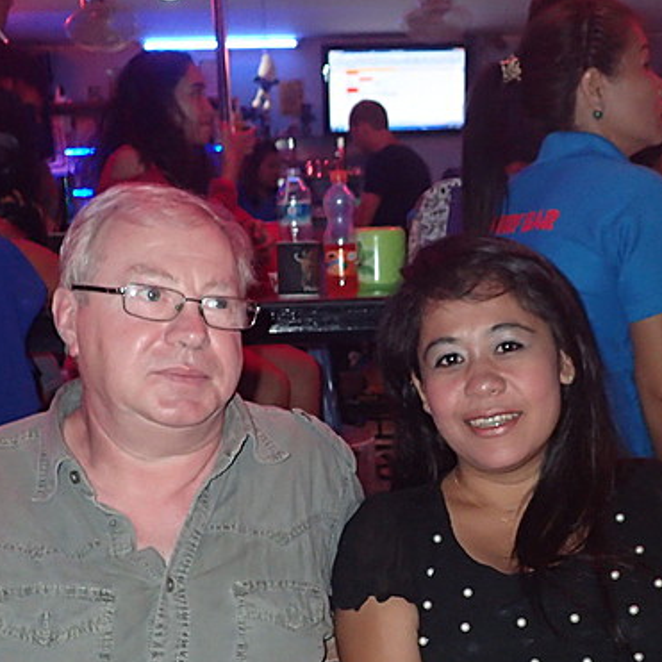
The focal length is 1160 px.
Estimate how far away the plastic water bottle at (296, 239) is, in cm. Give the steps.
Edges: (297, 166), (297, 296)
Actual size: about 24.8 cm
Size in the image = 296 - 166 = 130 px
Depth = focal length * actual size / size in the image = 1160 * 24.8 / 130 = 221.3 cm
